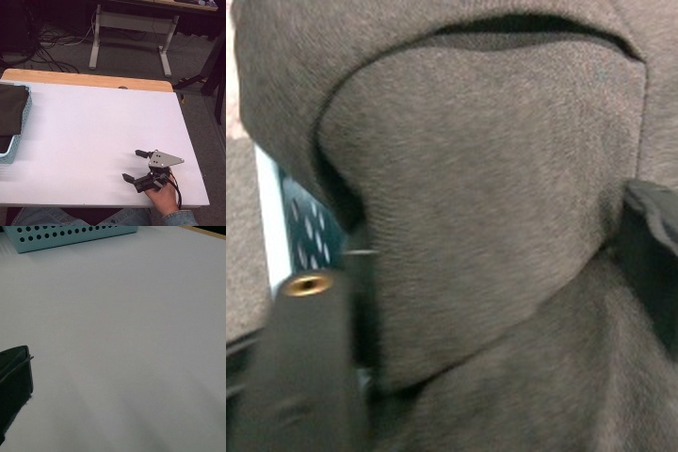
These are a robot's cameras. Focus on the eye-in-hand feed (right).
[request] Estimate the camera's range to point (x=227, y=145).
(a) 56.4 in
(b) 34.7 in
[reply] (b)
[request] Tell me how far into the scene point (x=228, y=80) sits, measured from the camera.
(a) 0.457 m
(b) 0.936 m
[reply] (b)
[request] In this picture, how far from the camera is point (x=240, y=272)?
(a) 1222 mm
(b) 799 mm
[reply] (b)
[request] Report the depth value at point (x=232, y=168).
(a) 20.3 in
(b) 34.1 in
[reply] (b)
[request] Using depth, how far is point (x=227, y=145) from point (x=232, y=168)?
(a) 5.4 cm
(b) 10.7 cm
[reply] (a)
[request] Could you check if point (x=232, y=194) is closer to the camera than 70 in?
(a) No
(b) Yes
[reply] (b)
